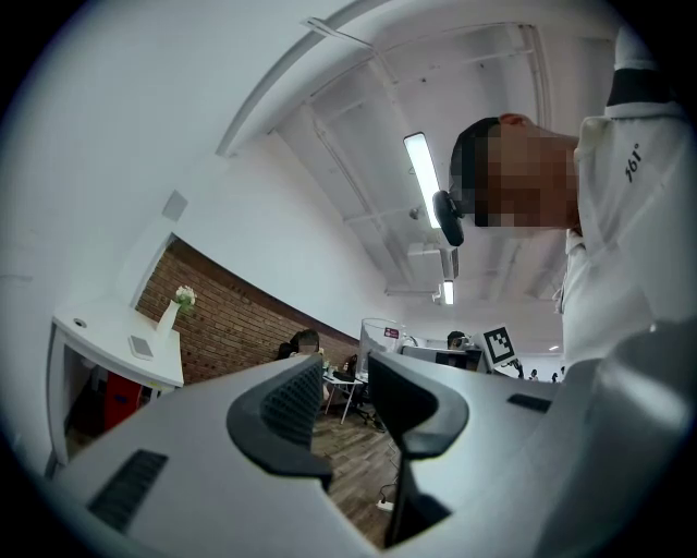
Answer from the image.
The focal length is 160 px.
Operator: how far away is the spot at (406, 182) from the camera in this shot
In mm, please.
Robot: 1976 millimetres.
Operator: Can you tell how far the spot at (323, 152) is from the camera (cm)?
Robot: 174.8 centimetres.
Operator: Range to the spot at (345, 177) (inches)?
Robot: 78.0 inches.
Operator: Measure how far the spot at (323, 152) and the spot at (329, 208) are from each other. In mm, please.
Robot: 809 millimetres.
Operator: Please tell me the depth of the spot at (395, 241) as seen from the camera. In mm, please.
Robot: 2997 millimetres.
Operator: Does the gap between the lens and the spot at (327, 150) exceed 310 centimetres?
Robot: No.
